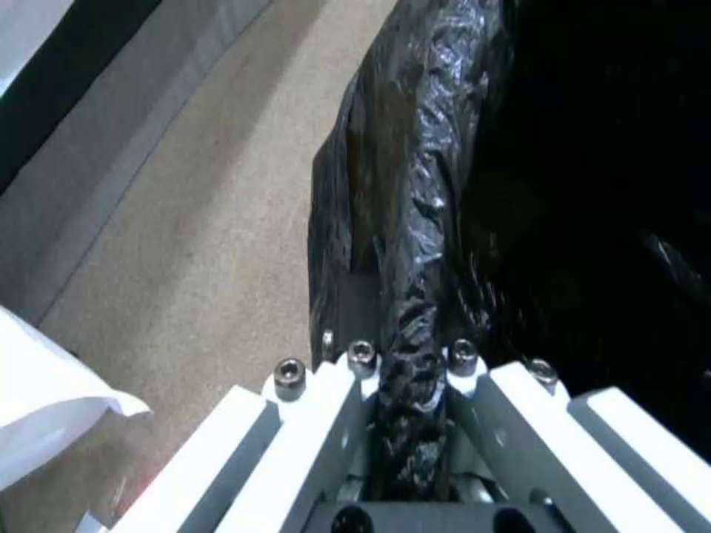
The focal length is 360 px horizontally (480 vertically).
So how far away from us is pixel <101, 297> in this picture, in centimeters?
Roughly 48.6 centimeters.
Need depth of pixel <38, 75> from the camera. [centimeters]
It's roughly 30.4 centimeters from the lens.
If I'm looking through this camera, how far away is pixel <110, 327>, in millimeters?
I'd say 468 millimeters.
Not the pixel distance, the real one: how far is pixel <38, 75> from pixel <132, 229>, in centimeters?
I'd say 24.5 centimeters.
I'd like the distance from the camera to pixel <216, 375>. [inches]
Around 17.6 inches.
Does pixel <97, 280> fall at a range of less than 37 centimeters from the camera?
No
